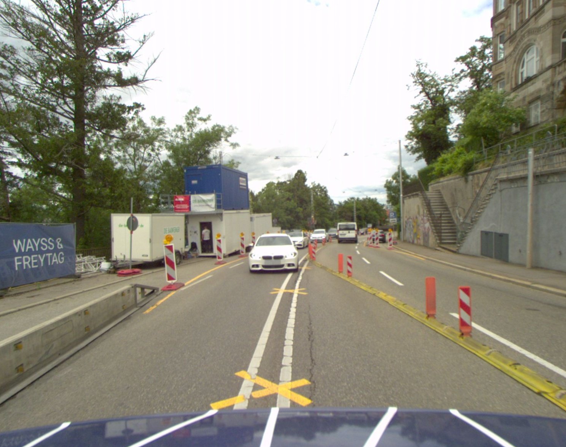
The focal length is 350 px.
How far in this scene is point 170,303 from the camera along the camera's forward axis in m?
8.29

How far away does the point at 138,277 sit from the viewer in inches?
529

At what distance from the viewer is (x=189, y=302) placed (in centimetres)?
835

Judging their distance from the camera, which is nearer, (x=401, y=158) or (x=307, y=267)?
(x=307, y=267)

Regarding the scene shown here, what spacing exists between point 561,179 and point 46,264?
1560 centimetres

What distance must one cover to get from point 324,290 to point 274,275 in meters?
3.71

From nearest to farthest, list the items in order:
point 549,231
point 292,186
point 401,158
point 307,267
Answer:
point 549,231
point 307,267
point 401,158
point 292,186

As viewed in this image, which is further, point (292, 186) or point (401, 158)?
point (292, 186)

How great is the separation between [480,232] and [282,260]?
918 centimetres

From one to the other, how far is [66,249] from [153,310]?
6212mm

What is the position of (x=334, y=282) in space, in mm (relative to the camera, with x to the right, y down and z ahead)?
(1595, 1834, 10827)

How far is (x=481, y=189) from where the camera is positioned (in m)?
18.7

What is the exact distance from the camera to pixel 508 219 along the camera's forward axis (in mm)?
13226

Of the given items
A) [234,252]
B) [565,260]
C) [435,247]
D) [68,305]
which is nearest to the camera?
[68,305]

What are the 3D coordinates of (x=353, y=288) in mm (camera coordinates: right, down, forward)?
(1953, 1797, 9621)

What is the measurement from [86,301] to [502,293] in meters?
10.8

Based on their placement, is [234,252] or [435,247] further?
[234,252]

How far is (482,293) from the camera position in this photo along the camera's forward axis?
8.85 metres

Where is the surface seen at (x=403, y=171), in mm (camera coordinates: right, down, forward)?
(14170, -6032, 41500)

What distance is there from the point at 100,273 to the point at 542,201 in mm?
16038

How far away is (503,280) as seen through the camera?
10103 millimetres

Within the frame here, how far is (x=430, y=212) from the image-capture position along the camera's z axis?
2409cm

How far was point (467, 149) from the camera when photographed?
81.3 ft
